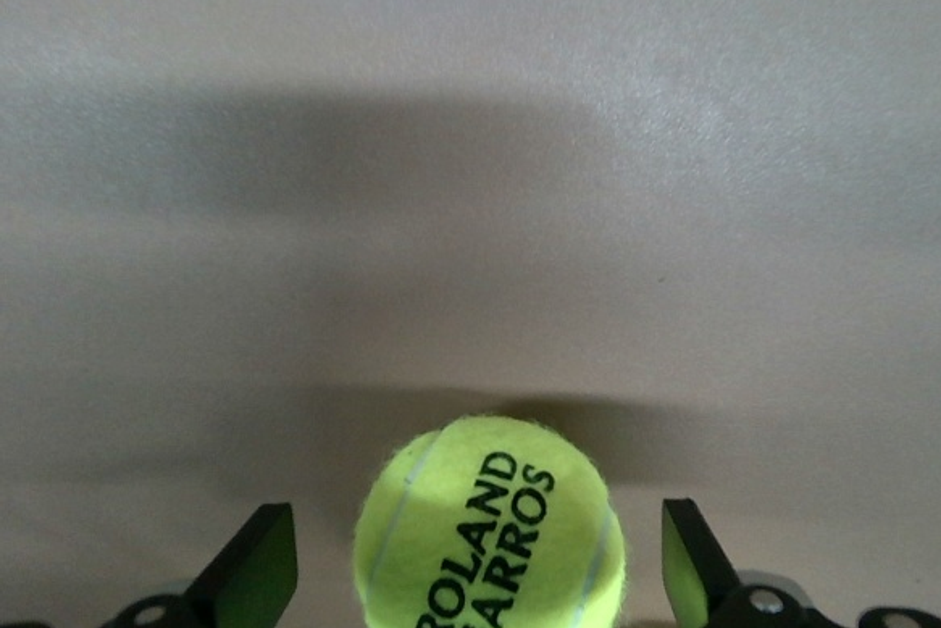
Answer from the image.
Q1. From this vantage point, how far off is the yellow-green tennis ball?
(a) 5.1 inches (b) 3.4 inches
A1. (a)

